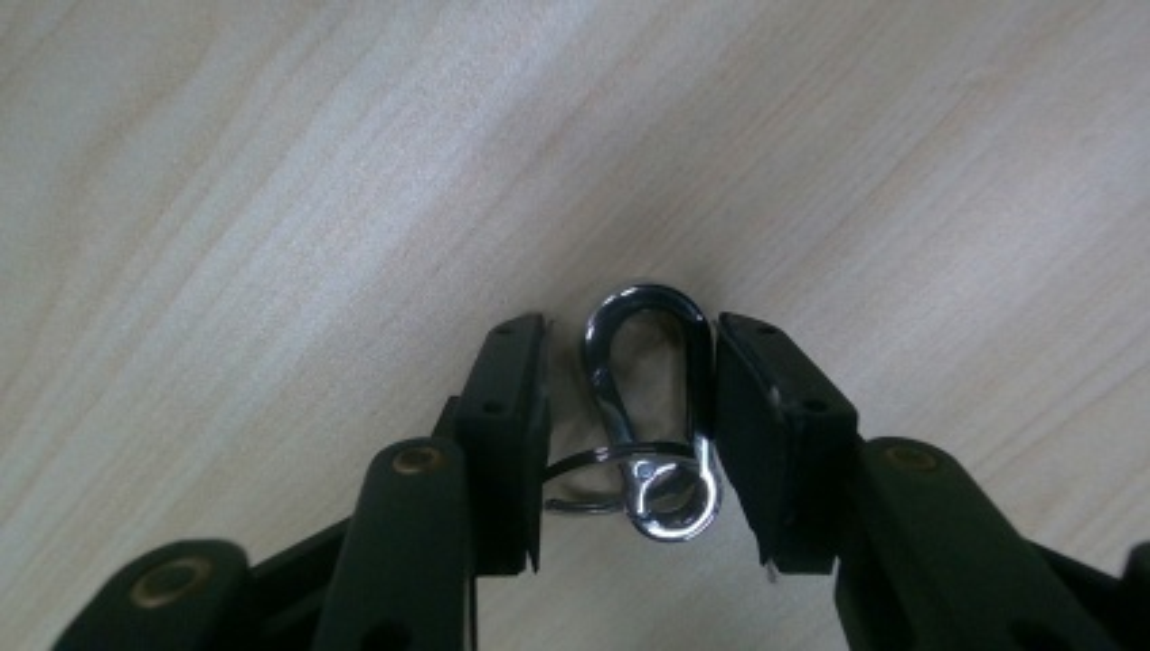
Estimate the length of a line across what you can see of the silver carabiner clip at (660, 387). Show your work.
True size ≈ 3.8 cm
Edge pixels: (626, 512), (685, 297)
Size in pixels = √((685 - 626)² + (512 - 297)²) = 223 px
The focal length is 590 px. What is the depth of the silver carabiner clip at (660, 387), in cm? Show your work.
Depth = focal length · true size / size in pixels = 590 · 3.8 / 223 = 10.1 cm
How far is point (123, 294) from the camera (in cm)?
10.1
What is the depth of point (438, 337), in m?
0.11
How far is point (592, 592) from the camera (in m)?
0.12
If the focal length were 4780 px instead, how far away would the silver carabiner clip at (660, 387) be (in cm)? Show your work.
Depth = focal length · true size / size in pixels = 4780 · 3.8 / 223 = 81.5 cm
